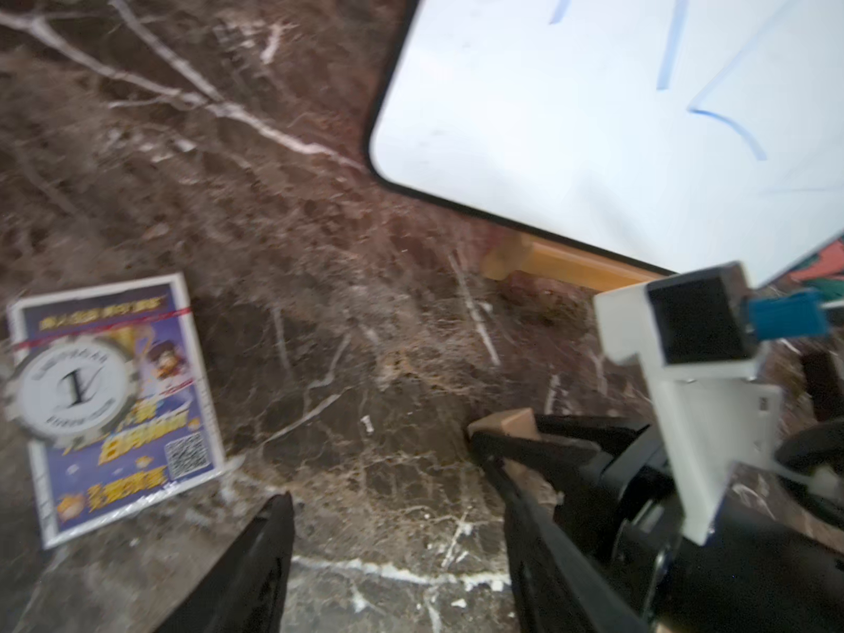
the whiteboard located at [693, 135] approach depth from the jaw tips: 162 millimeters
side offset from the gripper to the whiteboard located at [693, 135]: Right by 173 millimeters
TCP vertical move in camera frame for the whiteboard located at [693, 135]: Up
